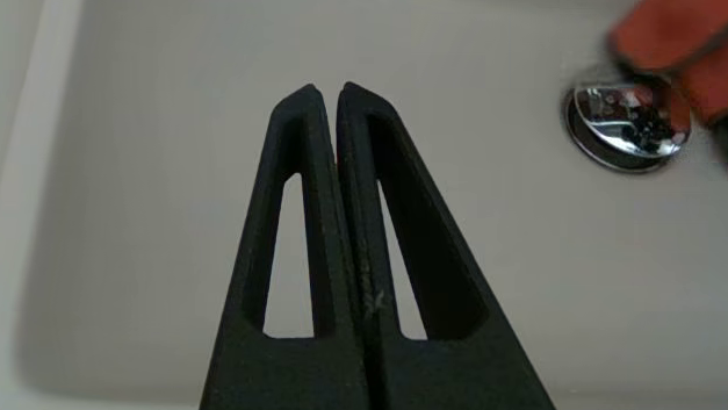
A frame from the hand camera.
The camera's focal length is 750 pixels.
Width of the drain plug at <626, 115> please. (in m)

I'd put it at 0.071 metres.

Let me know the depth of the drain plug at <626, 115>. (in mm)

It's roughly 424 millimetres from the lens.

